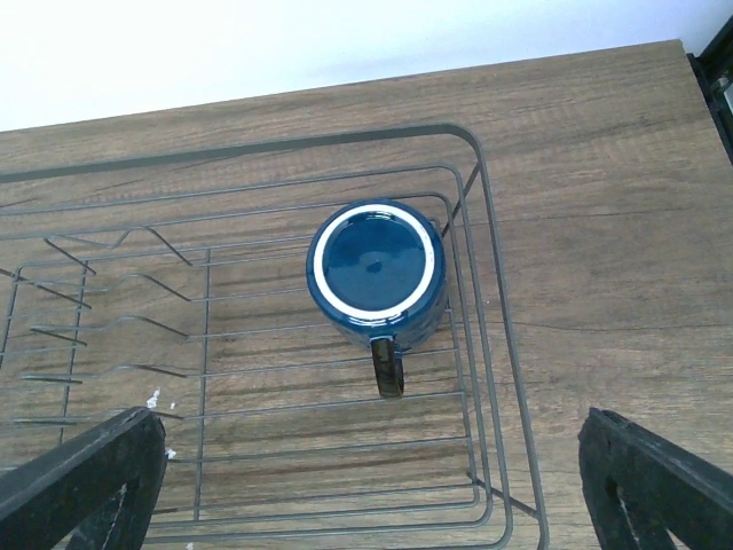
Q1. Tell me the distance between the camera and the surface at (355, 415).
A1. 337 mm

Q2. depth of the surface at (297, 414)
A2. 341 mm

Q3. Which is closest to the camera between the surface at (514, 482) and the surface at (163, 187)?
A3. the surface at (514, 482)

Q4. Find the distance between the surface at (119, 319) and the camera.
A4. 380 mm

